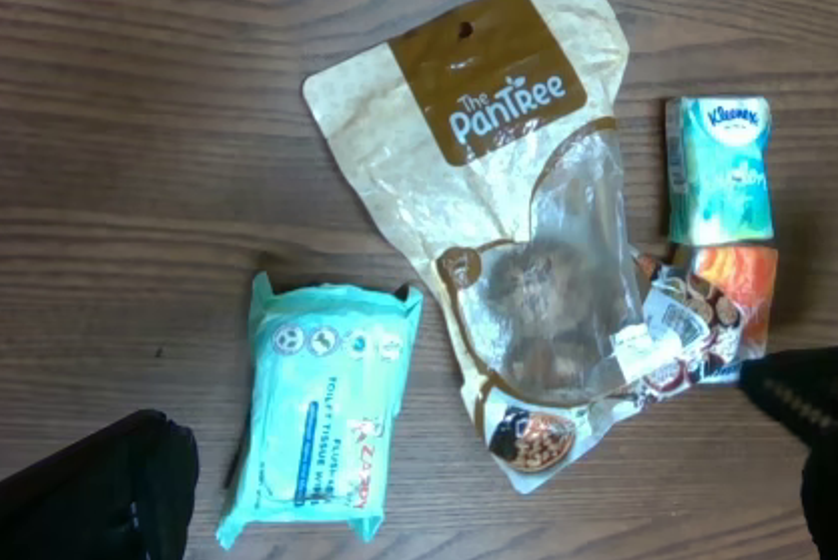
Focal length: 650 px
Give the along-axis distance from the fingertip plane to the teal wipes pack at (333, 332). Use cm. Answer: 17.1
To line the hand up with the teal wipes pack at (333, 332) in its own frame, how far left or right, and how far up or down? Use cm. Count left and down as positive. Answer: (7.2, 10.2)
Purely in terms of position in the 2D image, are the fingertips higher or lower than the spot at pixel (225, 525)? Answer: higher
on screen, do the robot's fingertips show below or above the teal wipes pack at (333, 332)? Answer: below
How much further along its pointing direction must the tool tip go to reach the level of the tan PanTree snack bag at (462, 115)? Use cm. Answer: 20.6
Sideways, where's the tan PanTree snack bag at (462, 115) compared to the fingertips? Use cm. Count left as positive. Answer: 1.4
